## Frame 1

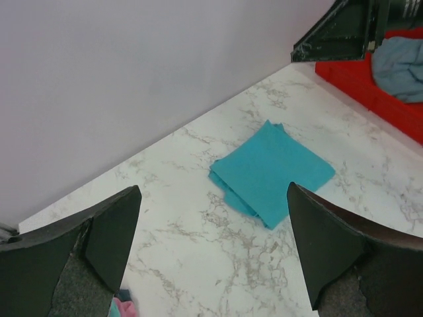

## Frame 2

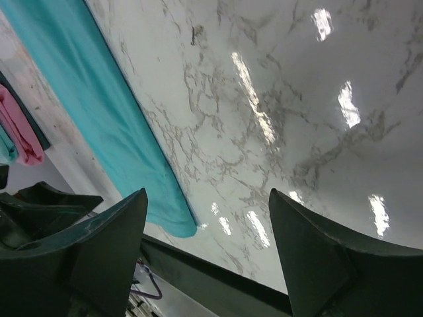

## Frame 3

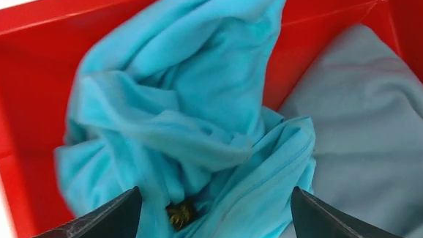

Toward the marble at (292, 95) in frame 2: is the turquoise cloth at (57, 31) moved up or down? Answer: down
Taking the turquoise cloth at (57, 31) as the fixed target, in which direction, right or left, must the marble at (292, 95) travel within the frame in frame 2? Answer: left
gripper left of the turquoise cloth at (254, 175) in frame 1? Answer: yes
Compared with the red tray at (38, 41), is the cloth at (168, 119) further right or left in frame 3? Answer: right
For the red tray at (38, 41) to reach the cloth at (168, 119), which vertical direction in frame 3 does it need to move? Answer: down
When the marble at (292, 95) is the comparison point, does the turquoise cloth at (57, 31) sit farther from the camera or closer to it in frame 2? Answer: farther
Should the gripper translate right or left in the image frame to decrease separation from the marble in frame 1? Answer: left
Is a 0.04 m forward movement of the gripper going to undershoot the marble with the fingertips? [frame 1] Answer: yes
